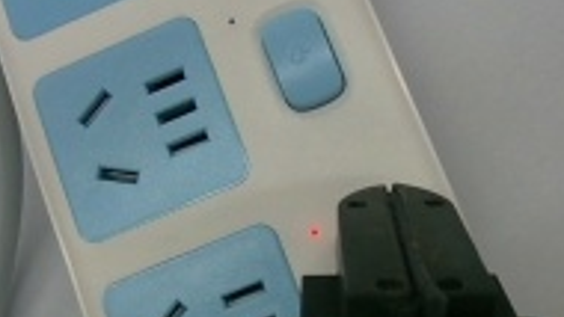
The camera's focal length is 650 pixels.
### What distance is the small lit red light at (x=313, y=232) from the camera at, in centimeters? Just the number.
11.4

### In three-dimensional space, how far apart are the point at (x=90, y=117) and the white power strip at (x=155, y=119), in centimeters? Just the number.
1.3

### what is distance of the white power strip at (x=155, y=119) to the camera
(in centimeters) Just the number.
12.4

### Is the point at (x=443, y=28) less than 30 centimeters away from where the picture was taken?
Yes.

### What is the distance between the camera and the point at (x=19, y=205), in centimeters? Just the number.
15.0

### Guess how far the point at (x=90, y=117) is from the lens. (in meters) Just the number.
0.126

